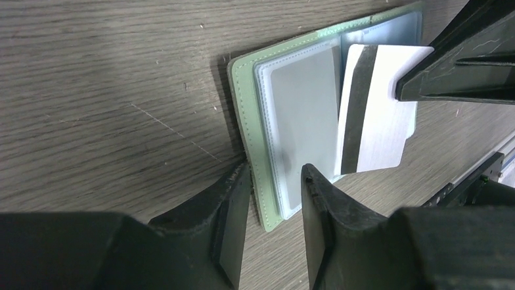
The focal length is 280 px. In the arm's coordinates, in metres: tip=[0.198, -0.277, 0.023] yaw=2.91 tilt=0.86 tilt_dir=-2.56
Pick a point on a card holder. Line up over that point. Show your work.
Card holder: pixel (277, 198)
Spot straight below the gripper: (271, 166)
Error right in the image: about 0.005 m
Error up in the image: about -0.020 m
Image right, in the arm's axes = (cos(yaw), sin(yaw)) = (cos(2.91), sin(2.91)) = (-0.973, 0.230)
Image up, in the arm's axes = (-sin(yaw), cos(yaw)) = (-0.230, -0.973)
Move = error right * image right + error up * image up = 0.005 * (-0.973, 0.230) + (-0.020) * (-0.230, -0.973) = (0.000, 0.021) m
Target = tip + move = (0.198, -0.277) + (0.000, 0.021) = (0.198, -0.256) m
Length of the move = sqrt(0.000^2 + 0.021^2) = 0.021 m
Lined up before moving (within 0.02 m)? 0.021 >= 0.02, so no
